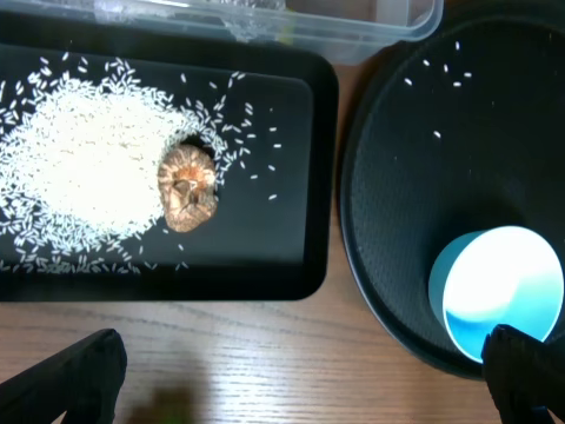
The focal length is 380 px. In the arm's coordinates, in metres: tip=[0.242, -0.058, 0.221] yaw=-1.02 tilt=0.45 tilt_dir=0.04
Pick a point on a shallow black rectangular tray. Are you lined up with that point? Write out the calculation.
Shallow black rectangular tray: at (257, 257)
Going straight down, the gripper lands at: (240, 234)
Error right in the picture ≈ 0.014 m
Error up in the picture ≈ -0.019 m
Picture right, in the arm's axes = (cos(yaw), sin(yaw)) = (cos(-1.02), sin(-1.02)) = (0.523, -0.852)
Picture up, in the arm's axes = (-sin(yaw), cos(yaw)) = (0.852, 0.523)
Move = error right × picture right + error up × picture up = 0.014 × (0.523, -0.852) + (-0.019) × (0.852, 0.523) = (-0.009, -0.022) m
New position = tip + move = (0.242, -0.058) + (-0.009, -0.022) = (0.233, -0.080) m
Length of the move = √((-0.009)² + (-0.022)²) = 0.024 m
Lined up (within 0.02 m)? 0.024 ≥ 0.02, so no
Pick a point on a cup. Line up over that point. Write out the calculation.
Cup: at (497, 277)
Going straight down, the gripper lands at: (240, 234)
Error right in the picture ≈ 0.239 m
Error up in the picture ≈ -0.044 m
Picture right, in the arm's axes = (cos(yaw), sin(yaw)) = (cos(-1.02), sin(-1.02)) = (0.523, -0.852)
Picture up, in the arm's axes = (-sin(yaw), cos(yaw)) = (0.852, 0.523)
Move = error right × picture right + error up × picture up = 0.239 × (0.523, -0.852) + (-0.044) × (0.852, 0.523) = (0.088, -0.227) m
New position = tip + move = (0.242, -0.058) + (0.088, -0.227) = (0.330, -0.285) m
Length of the move = √(0.088² + (-0.227)²) = 0.243 m
Already lined up (within 0.02 m)? 0.243 ≥ 0.02, so no
